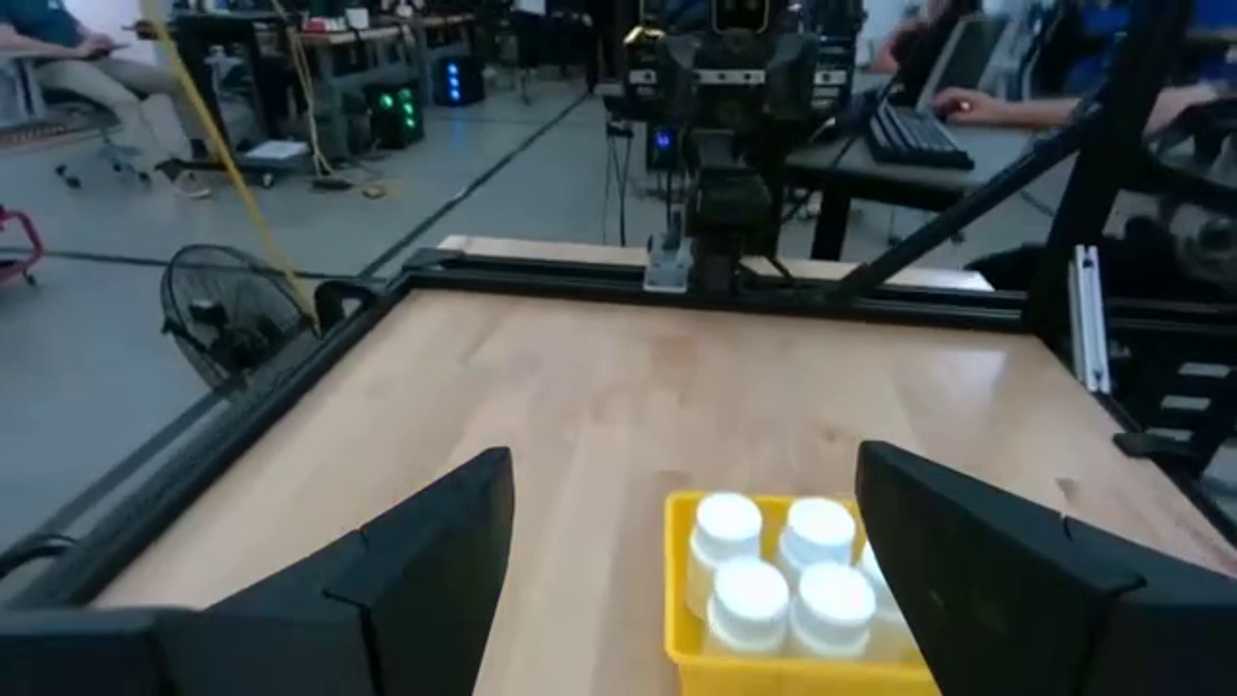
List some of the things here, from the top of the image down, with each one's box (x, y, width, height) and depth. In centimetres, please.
- black computer tower: [433, 56, 52, 50], 472.5 cm
- black computer tower: [365, 81, 60, 68], 419.5 cm
- office chair: [44, 89, 107, 100], 350.6 cm
- black keyboard: [866, 102, 108, 68], 111.3 cm
- red stool: [0, 207, 44, 77], 252.6 cm
- black fan: [160, 246, 151, 145], 159.5 cm
- white plastic bottle: [686, 493, 76, 128], 34.2 cm
- white plastic bottle: [777, 497, 79, 91], 34.2 cm
- white plastic bottle: [704, 557, 87, 98], 30.1 cm
- white plastic bottle: [789, 563, 87, 98], 30.0 cm

